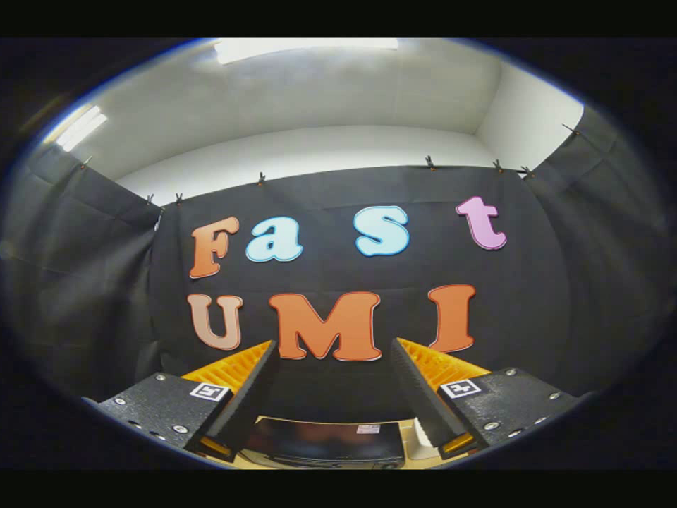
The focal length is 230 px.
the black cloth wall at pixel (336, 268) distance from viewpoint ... 80.8 cm
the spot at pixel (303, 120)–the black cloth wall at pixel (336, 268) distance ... 205.6 cm
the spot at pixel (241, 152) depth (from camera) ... 200.3 cm
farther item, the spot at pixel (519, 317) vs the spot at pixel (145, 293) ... the spot at pixel (145, 293)
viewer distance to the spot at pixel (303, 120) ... 199.0 cm
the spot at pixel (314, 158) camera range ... 196.6 cm
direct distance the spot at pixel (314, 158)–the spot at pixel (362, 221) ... 144.6 cm
